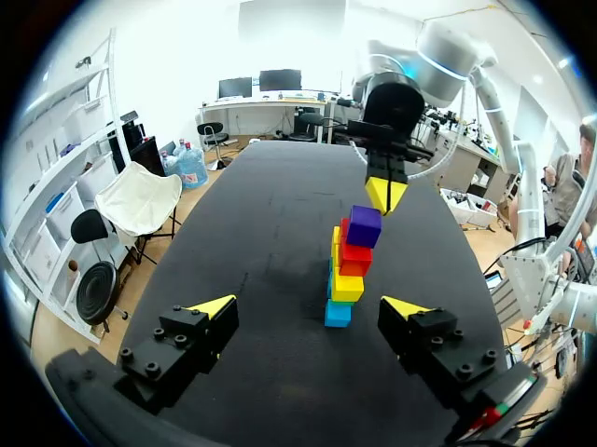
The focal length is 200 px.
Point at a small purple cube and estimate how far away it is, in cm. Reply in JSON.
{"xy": [366, 219], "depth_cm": 19.0}
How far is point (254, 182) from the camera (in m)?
0.506
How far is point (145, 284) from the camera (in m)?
0.981
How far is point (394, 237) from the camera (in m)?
0.381
